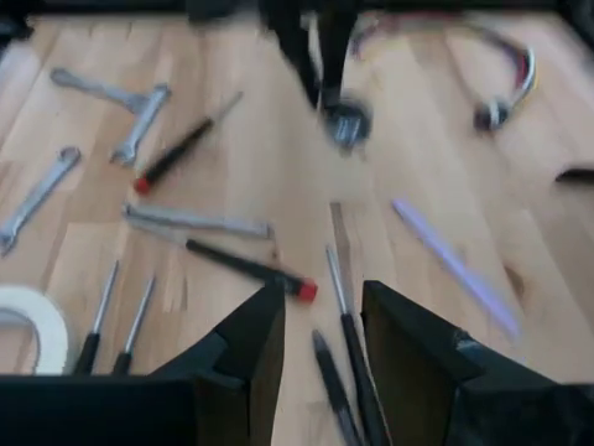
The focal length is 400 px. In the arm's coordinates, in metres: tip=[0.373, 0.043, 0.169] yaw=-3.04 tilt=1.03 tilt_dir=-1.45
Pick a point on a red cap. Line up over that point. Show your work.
Red cap: pixel (307, 291)
Spot straight below the gripper: (312, 430)
Gap right in the image ≈ -0.001 m
Gap up in the image ≈ 0.088 m
Image right, in the arm's axes = (cos(yaw), sin(yaw)) = (cos(-3.04), sin(-3.04)) = (-0.995, -0.101)
Image up, in the arm's axes = (-sin(yaw), cos(yaw)) = (0.101, -0.995)
Move = gap right · image right + gap up · image up = -0.001 · (-0.995, -0.101) + 0.088 · (0.101, -0.995) = (0.010, -0.087) m
Goal = tip + move = (0.373, 0.043) + (0.010, -0.087) = (0.383, -0.044) m
Distance to move = √(0.010² + (-0.087)²) = 0.088 m
Lined up before the move (within 0.02 m)? 0.088 ≥ 0.02, so no
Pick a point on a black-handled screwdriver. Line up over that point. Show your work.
Black-handled screwdriver: pixel (124, 361)
Spot straight below the gripper: (312, 430)
Gap right in the image ≈ -0.123 m
Gap up in the image ≈ 0.039 m
Image right, in the arm's axes = (cos(yaw), sin(yaw)) = (cos(-3.04), sin(-3.04)) = (-0.995, -0.101)
Image up, in the arm's axes = (-sin(yaw), cos(yaw)) = (0.101, -0.995)
Move = gap right · image right + gap up · image up = -0.123 · (-0.995, -0.101) + 0.039 · (0.101, -0.995) = (0.126, -0.026) m
Goal = tip + move = (0.373, 0.043) + (0.126, -0.026) = (0.499, 0.017) m
Distance to move = √(0.126² + (-0.026)²) = 0.129 m
Lined up before the move (within 0.02 m)? 0.129 ≥ 0.02, so no
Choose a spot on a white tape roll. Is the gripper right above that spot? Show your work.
White tape roll: pixel (8, 304)
Spot straight below the gripper: (312, 430)
Gap right in the image ≈ -0.205 m
Gap up in the image ≈ 0.071 m
Image right, in the arm's axes = (cos(yaw), sin(yaw)) = (cos(-3.04), sin(-3.04)) = (-0.995, -0.101)
Image up, in the arm's axes = (-sin(yaw), cos(yaw)) = (0.101, -0.995)
Move = gap right · image right + gap up · image up = -0.205 · (-0.995, -0.101) + 0.071 · (0.101, -0.995) = (0.211, -0.050) m
Goal = tip + move = (0.373, 0.043) + (0.211, -0.050) = (0.584, -0.007) m
Distance to move = √(0.211² + (-0.050)²) = 0.217 m
Lined up (within 0.02 m)? 0.217 ≥ 0.02, so no
